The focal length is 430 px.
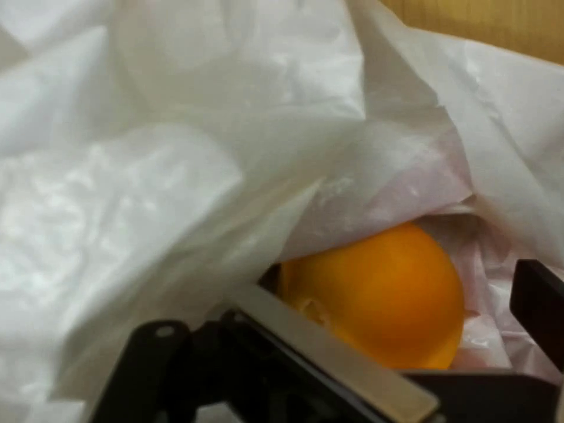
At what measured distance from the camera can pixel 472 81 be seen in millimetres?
130

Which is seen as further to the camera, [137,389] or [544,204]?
[544,204]

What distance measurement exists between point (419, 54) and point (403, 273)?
0.070 metres

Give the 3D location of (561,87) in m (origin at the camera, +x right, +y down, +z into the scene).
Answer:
(0.085, -0.038, 0.125)

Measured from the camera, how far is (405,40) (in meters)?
0.133

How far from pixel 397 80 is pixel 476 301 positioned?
0.102 meters

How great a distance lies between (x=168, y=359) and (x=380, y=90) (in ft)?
0.333

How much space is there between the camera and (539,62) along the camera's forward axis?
12.6 centimetres

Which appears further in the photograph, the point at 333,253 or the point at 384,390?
the point at 333,253

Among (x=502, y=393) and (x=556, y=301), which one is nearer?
(x=502, y=393)

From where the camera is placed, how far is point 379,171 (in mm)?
139

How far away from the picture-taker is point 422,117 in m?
0.136

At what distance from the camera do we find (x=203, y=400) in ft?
0.341

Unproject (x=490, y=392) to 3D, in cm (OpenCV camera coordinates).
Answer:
(3.8, 3.3, 7.5)

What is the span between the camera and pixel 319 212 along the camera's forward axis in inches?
5.64

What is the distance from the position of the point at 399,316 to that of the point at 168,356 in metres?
0.078

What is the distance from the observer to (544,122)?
0.426ft

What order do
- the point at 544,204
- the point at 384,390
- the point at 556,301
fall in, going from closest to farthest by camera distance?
the point at 384,390 < the point at 556,301 < the point at 544,204

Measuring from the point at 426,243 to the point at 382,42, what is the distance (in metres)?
0.069

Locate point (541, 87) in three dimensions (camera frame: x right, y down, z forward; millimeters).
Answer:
(80, -38, 126)

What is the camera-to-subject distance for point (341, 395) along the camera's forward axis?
0.076m

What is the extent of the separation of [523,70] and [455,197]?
1.73 inches

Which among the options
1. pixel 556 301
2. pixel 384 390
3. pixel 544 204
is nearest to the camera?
pixel 384 390
